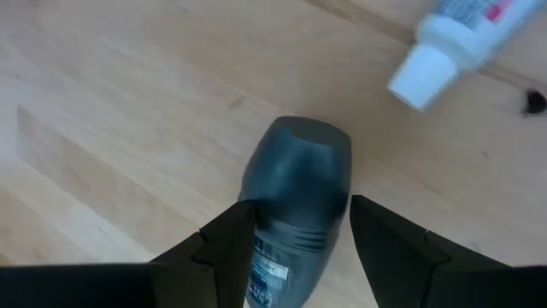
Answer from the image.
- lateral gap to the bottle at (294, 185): left: 0.003 metres
